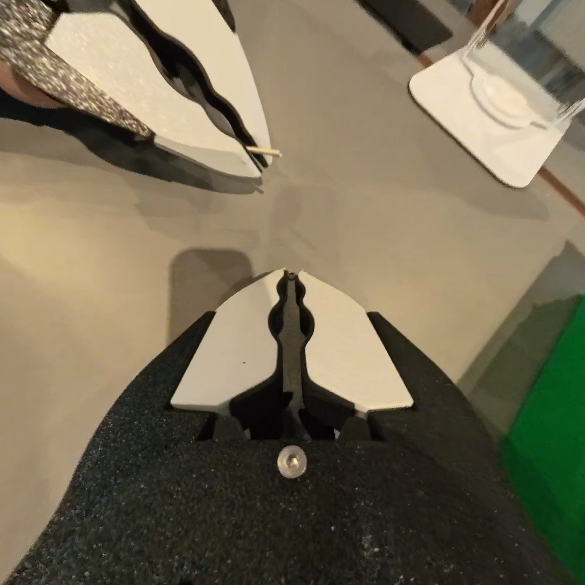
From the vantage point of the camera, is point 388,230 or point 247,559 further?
point 388,230

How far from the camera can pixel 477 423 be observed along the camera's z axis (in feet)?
0.192

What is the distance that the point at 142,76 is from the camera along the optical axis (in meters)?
0.104

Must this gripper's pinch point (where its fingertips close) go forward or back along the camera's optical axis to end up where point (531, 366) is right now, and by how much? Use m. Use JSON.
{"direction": "forward", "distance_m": 0.047}

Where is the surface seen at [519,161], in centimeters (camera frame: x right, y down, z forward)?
(24.8, -14.3, 26.8)

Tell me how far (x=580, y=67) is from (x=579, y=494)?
3.914 meters

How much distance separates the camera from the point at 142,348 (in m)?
0.130

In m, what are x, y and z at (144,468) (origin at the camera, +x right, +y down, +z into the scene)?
(-0.031, 0.036, 0.051)

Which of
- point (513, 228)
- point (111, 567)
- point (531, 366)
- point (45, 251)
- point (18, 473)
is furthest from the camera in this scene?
point (513, 228)

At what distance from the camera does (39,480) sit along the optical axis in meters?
0.105

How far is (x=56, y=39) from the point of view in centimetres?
9.0

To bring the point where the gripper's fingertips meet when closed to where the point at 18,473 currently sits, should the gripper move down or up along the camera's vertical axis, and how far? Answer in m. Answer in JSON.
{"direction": "down", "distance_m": 0.086}

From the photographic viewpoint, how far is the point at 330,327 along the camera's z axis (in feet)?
0.287

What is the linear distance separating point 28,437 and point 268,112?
0.254 meters

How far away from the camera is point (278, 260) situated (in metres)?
0.166

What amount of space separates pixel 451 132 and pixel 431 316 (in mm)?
212

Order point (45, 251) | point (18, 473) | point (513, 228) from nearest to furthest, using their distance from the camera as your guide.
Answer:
point (18, 473) → point (45, 251) → point (513, 228)

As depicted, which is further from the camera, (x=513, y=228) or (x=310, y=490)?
(x=513, y=228)

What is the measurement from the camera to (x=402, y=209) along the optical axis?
209mm

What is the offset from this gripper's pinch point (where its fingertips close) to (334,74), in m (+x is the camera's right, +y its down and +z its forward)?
(0.042, -0.205, 0.100)

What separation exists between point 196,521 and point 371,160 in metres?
0.251

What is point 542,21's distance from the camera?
2228mm

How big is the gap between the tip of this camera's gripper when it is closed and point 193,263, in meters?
0.062

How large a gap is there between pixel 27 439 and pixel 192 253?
0.113m

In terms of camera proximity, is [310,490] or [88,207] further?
[88,207]

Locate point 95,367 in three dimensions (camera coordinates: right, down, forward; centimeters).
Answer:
(-9.8, 3.7, 12.2)

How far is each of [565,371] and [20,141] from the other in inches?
15.09
